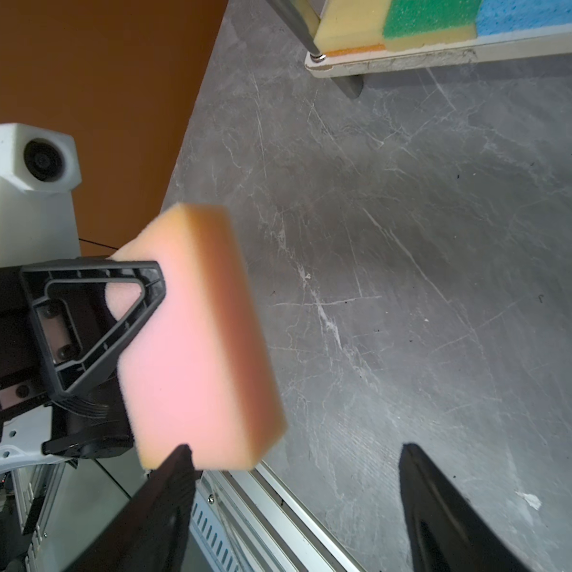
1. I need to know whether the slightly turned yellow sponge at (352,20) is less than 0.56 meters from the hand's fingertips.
yes
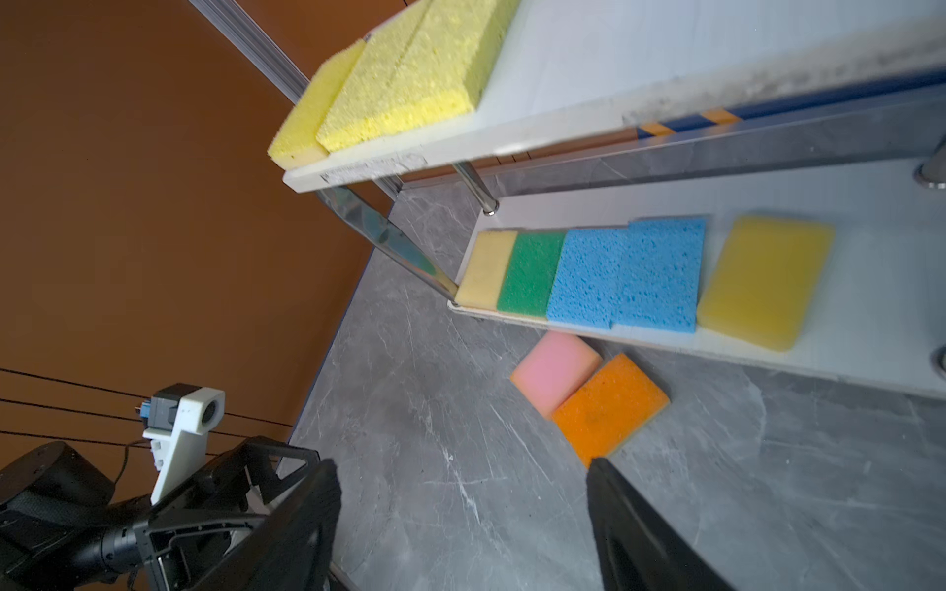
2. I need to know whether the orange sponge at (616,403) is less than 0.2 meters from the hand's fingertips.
no
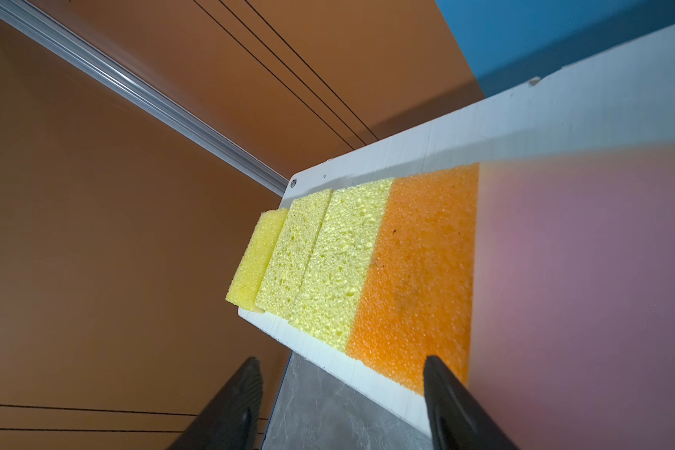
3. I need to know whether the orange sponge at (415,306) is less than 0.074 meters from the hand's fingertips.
yes
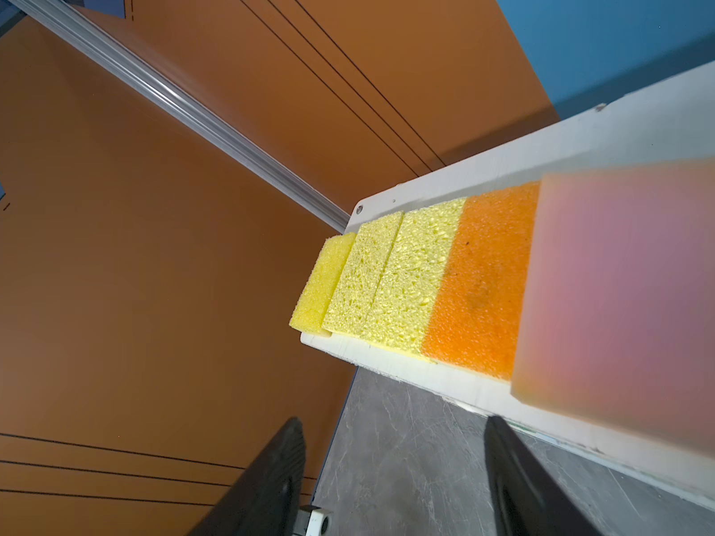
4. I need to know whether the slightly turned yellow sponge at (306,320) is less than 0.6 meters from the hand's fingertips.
yes
